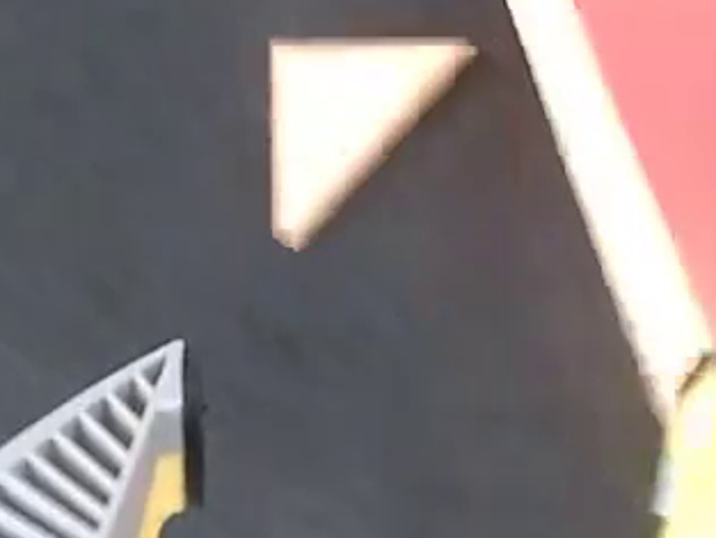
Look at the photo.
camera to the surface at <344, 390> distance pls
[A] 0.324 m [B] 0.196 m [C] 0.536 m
B
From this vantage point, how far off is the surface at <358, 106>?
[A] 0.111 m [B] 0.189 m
B
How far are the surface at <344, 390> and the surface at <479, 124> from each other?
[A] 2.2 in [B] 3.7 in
A
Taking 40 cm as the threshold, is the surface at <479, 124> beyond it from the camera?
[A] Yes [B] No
B
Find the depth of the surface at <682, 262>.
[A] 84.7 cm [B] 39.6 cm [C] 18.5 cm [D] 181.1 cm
C
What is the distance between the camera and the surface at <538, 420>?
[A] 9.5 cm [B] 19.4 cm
B
